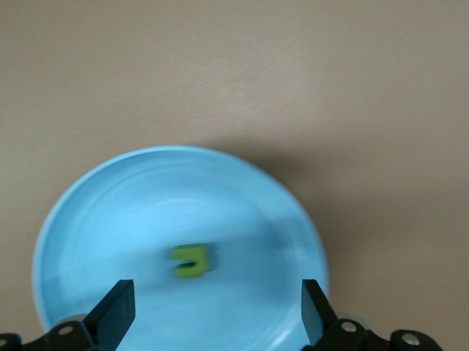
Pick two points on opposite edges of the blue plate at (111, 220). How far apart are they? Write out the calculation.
Actual size ≈ 19.0 cm
Edge pixels: (35, 248), (322, 248)
Size in the image = 322 - 35 = 287 px
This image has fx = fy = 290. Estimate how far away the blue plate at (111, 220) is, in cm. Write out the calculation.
Distance = focal length * actual size / size in the image = 290 * 19.0 / 287 = 19.2 cm
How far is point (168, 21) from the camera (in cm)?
18.6
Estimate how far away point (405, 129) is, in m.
0.20
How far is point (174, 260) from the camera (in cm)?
20.7
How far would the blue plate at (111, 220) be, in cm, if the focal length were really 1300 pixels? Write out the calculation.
Distance = focal length * actual size / size in the image = 1300 * 19.0 / 287 = 86.1 cm
